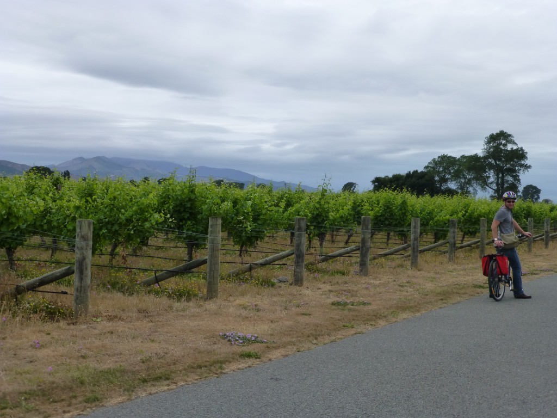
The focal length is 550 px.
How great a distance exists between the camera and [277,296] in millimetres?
10523

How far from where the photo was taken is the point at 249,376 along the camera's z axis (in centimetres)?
554

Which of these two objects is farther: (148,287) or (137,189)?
(137,189)

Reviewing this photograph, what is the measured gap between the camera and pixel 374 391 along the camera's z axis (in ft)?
16.7

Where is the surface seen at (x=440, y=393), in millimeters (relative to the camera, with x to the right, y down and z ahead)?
(1484, 1683, 5059)

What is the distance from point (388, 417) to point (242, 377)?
161 cm

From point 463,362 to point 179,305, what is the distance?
4.65 metres

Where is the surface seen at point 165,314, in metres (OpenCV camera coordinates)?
(-1.71, 1.60, 8.39)

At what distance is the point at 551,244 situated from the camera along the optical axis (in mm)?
28391

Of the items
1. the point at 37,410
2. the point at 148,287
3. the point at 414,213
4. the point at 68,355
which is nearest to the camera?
the point at 37,410

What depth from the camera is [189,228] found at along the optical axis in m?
16.8

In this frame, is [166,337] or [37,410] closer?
[37,410]

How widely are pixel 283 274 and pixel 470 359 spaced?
7.73 metres

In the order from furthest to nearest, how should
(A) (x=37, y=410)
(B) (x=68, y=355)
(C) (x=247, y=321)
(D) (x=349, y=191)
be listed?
(D) (x=349, y=191), (C) (x=247, y=321), (B) (x=68, y=355), (A) (x=37, y=410)

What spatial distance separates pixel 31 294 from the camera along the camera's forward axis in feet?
29.5

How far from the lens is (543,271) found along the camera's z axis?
16.5 metres

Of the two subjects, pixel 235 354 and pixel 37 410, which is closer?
pixel 37 410

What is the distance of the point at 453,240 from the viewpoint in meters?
18.3

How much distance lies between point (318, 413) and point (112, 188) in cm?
1180

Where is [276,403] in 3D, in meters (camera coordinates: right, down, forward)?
(-0.02, 1.67, 4.76)

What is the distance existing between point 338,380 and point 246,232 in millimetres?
10831

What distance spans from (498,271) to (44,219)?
12.2 m

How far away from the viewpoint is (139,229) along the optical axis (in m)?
14.3
